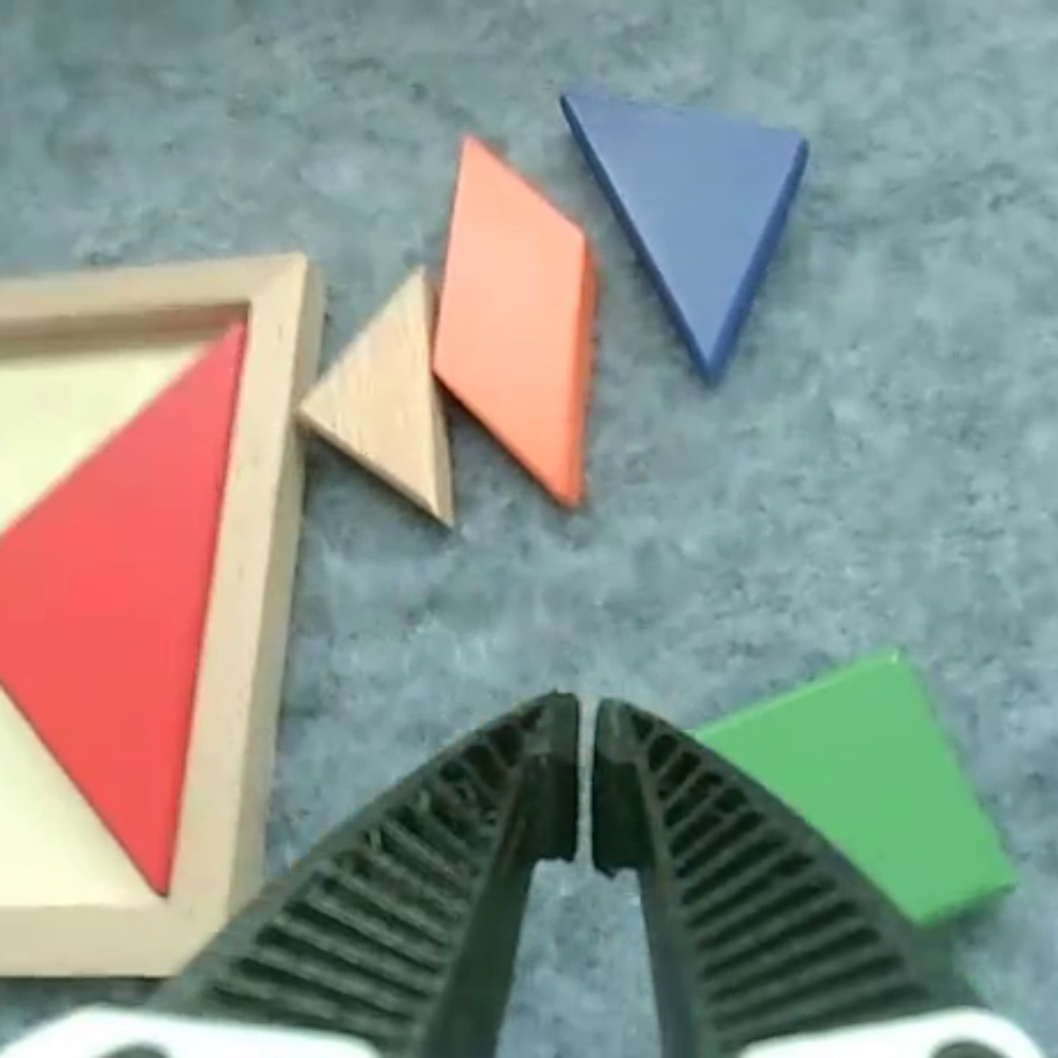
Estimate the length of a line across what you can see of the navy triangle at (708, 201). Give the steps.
Real size ≈ 3.7 cm
Edges: (634, 241), (807, 149)
Apparent size = √((807 - 634)² + (241 - 149)²) = 196 px
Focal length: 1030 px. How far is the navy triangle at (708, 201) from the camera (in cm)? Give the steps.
Distance from the camera = focal length × real size / apparent size = 1030 × 3.7 / 196 = 19.4 cm
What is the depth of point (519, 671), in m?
0.171
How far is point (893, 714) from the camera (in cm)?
15.0
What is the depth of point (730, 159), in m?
0.193
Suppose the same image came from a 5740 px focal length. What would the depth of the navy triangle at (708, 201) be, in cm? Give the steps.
Distance from the camera = focal length × real size / apparent size = 5740 × 3.7 / 196 = 108.4 cm
